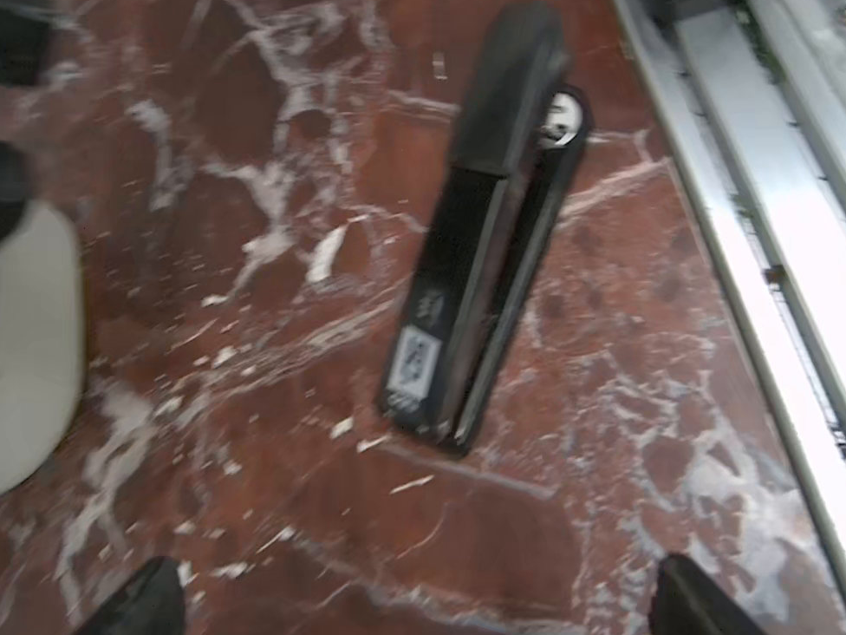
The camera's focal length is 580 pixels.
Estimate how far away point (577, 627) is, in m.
0.18
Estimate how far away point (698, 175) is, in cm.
22.8
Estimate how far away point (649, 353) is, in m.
0.21
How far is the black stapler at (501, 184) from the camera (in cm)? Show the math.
True span: about 13.9 cm
Edge pixels: (413, 433), (560, 22)
Apparent span = sqrt((560 - 413)^2 + (433 - 22)^2) = 436 px
Distance = focal length * true span / apparent span = 580 * 13.9 / 436 = 18.5 cm
